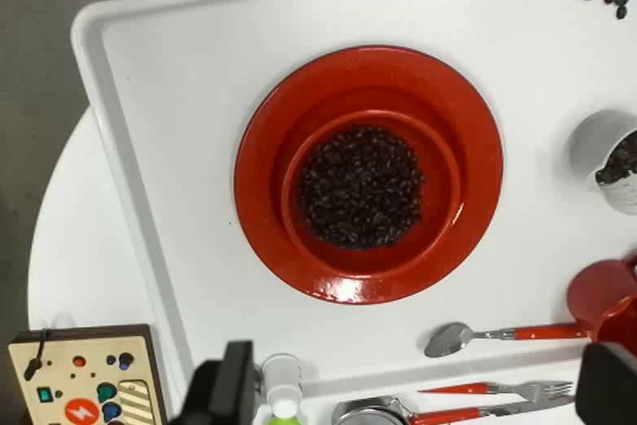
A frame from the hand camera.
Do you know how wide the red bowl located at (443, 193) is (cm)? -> Approx. 17.0 cm
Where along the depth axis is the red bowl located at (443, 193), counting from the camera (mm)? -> Approx. 578 mm
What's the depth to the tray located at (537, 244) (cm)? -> Approx. 64.4 cm
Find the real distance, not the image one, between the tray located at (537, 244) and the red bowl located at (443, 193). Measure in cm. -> Approx. 14.1 cm
